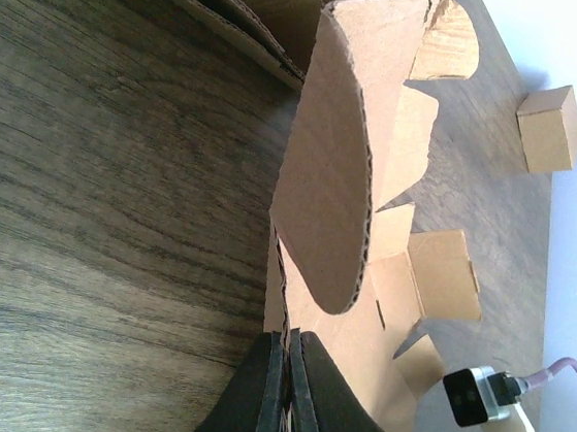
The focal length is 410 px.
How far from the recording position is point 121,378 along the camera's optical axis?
18.1 cm

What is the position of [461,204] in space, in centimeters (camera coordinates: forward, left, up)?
(46.2, -19.8, 1.3)

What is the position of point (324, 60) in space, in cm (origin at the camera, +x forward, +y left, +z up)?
(7.6, -0.7, 3.0)

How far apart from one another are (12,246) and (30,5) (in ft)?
0.319

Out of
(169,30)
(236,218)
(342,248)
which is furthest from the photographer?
(236,218)

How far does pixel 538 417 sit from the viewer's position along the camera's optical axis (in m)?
0.650

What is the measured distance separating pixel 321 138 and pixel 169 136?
139 millimetres

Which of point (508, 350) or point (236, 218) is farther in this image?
point (508, 350)

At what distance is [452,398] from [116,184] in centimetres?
31.7

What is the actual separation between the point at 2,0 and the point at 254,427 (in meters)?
0.182

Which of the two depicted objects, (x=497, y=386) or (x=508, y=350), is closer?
(x=497, y=386)

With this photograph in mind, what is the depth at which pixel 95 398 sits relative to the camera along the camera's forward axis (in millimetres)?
172

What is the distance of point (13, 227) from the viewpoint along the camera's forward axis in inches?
6.02

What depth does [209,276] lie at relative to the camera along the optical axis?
8.49 inches

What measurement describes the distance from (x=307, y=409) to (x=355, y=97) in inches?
2.00

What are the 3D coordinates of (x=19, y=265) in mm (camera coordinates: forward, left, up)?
(154, 104, -19)

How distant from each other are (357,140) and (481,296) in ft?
1.610

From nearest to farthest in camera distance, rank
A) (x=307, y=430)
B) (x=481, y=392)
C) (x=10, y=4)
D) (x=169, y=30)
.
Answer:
(x=307, y=430), (x=10, y=4), (x=169, y=30), (x=481, y=392)

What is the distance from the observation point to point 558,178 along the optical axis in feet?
2.707

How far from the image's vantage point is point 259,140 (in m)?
0.245

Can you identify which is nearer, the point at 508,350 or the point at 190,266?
the point at 190,266

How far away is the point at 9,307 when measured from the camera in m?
0.151

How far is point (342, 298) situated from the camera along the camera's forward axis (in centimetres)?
8.5
